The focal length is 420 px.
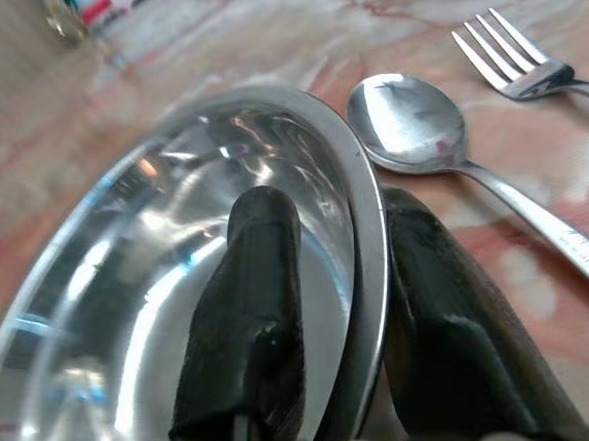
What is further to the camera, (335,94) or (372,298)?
(335,94)

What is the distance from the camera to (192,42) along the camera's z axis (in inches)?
18.19

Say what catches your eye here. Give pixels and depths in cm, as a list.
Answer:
- spoon (411, 126): 15.1 cm
- fork (514, 59): 16.0 cm

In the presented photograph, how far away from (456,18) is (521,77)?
7.6 cm

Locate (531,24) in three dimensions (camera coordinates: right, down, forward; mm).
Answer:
(98, -82, 174)

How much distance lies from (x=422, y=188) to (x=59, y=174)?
13.03 inches

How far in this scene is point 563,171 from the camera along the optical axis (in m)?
0.119

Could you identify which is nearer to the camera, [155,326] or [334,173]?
[334,173]

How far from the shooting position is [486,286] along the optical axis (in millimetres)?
69

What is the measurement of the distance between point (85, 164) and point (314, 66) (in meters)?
0.207

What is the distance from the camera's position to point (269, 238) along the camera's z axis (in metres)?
0.072

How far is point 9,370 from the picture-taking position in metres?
0.133

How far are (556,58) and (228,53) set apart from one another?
0.906 feet

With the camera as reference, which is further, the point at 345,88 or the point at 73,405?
the point at 345,88

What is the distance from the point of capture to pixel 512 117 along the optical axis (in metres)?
0.143

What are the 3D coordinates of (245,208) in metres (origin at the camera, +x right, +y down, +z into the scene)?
(-0.010, -0.002, 0.086)

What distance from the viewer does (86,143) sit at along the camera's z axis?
14.98 inches

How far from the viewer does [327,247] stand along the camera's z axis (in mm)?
128
